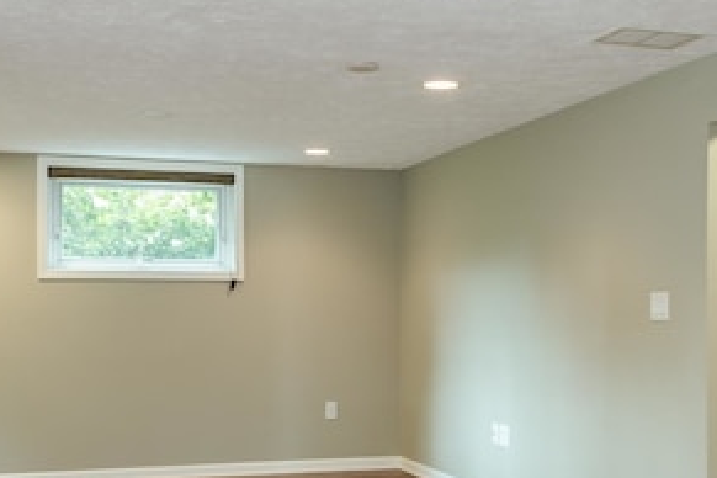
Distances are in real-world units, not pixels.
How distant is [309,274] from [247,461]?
4.56ft

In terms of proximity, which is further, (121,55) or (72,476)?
(72,476)

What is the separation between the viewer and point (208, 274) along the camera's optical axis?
7000 mm

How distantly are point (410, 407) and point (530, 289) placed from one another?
6.59ft

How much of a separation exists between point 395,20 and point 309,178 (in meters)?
3.71

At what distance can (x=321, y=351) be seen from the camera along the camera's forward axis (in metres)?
7.21

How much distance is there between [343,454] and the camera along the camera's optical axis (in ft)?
23.6

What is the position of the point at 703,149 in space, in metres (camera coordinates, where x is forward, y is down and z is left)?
(4.13, -0.36, -1.40)

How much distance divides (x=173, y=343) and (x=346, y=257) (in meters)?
1.38

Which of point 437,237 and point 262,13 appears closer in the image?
point 262,13

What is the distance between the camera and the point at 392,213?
293 inches

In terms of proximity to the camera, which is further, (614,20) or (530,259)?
(530,259)

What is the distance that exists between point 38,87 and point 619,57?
256 cm

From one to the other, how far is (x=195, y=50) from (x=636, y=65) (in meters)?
1.80

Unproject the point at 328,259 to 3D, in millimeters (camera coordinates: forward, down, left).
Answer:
(7278, 155, 211)

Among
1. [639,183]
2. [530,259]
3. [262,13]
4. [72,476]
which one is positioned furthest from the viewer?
[72,476]

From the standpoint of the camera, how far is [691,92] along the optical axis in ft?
13.9

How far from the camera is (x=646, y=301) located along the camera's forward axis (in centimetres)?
448

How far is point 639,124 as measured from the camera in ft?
15.0

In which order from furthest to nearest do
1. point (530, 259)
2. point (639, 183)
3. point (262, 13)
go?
point (530, 259) → point (639, 183) → point (262, 13)

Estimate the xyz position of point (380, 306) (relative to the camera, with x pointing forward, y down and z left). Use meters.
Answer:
(7.37, 0.50, -0.16)

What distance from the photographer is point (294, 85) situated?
4.64 meters

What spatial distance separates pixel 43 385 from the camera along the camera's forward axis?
662 cm
